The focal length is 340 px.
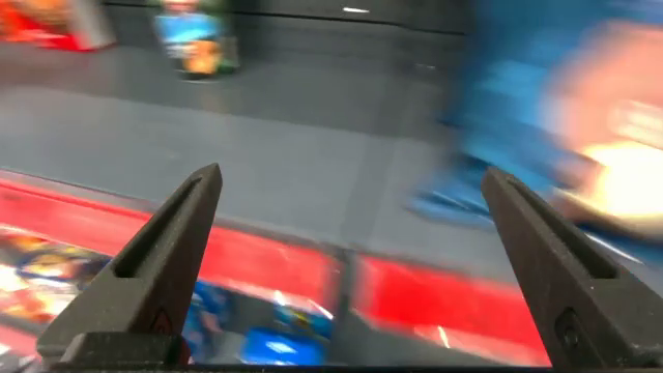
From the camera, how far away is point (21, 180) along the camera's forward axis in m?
0.270

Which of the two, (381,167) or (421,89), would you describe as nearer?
(381,167)

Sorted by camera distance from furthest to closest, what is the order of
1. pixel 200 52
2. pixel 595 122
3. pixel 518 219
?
pixel 200 52 → pixel 595 122 → pixel 518 219

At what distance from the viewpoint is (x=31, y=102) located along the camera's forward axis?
366mm

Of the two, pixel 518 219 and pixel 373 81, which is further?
pixel 373 81

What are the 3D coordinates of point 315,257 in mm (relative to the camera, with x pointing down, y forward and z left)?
(50, 235, 10)

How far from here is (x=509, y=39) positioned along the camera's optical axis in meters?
0.223

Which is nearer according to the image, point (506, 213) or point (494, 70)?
point (506, 213)

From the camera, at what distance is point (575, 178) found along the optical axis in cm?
20.4

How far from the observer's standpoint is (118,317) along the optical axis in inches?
2.58

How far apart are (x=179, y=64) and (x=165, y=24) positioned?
45mm

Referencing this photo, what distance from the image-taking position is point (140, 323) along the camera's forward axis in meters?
0.067

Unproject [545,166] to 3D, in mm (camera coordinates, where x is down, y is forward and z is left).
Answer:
(-12, 205, -130)

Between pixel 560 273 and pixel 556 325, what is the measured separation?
0.045ft

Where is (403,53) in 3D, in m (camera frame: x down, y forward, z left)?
(-0.166, 0.426, -0.092)

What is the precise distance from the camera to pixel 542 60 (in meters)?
0.206

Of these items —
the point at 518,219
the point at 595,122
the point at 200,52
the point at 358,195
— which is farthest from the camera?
the point at 200,52

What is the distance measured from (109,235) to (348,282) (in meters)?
0.188

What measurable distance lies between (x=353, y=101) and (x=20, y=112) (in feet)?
1.135

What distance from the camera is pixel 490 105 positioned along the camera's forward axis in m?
0.224

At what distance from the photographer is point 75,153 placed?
29.5 centimetres

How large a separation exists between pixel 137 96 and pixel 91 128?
6.9cm

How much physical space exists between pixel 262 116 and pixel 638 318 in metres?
0.328
